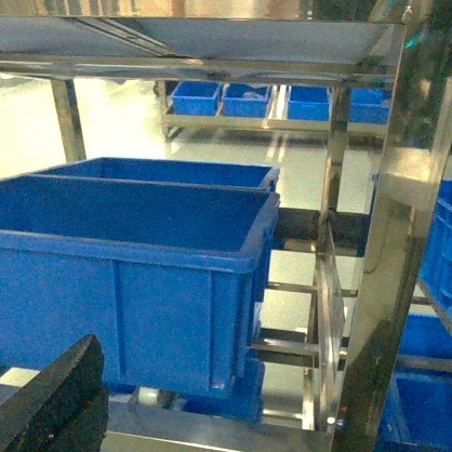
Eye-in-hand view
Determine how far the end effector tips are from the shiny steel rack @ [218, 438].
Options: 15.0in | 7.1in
15.0in
